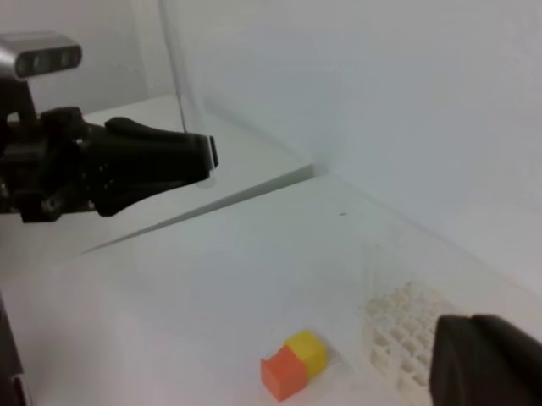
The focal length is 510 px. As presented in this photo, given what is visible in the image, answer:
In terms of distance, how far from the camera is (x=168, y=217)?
789 mm

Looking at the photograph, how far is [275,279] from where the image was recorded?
667mm

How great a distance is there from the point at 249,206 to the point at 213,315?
24.0cm

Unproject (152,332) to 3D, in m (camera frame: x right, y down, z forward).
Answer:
(-0.127, 0.135, 0.605)

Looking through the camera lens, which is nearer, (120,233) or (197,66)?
(120,233)

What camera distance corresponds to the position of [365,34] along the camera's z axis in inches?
27.94

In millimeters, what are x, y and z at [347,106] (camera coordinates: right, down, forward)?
(133, -173, 799)

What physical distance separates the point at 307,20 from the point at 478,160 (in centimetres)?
33.5

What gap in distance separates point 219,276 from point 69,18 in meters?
0.775

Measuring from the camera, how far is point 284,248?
2.364ft

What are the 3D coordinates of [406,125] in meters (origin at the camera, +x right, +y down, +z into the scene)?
(0.201, -0.128, 0.717)

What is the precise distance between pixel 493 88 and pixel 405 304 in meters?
0.269

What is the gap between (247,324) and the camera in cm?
60.7

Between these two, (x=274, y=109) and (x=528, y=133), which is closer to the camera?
(x=528, y=133)

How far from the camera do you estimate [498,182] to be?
634 millimetres

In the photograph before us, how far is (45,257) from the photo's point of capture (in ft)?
2.398

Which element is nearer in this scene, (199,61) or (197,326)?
(197,326)

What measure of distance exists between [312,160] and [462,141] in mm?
314

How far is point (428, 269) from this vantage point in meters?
0.672

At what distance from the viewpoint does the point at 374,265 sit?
68.5 cm

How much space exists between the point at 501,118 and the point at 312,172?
1.257 feet
